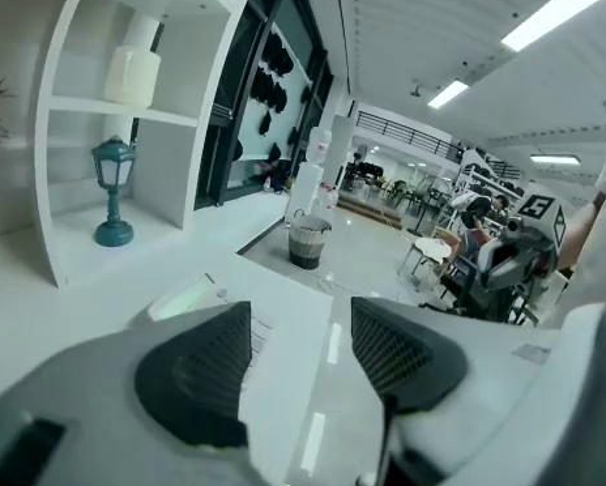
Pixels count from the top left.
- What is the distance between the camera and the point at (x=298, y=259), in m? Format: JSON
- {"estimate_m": 1.807}
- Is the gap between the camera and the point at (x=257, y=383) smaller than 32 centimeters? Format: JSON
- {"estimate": true}
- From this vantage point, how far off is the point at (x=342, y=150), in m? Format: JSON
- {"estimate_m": 3.402}
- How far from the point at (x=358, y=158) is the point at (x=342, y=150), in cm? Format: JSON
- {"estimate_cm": 151.4}
